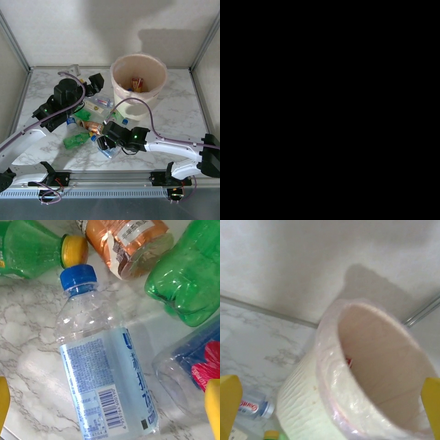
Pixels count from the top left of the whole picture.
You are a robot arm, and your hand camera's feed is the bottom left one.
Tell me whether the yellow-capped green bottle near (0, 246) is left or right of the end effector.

I'm going with left.

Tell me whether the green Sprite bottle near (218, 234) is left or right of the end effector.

I'm going with right.

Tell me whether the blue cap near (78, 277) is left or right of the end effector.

I'm going with left.

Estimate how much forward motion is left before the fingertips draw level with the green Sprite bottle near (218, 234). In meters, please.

0.103 meters from the fingertips.

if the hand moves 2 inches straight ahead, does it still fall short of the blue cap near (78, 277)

yes

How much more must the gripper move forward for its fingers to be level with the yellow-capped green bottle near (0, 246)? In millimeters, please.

It's 130 millimeters.

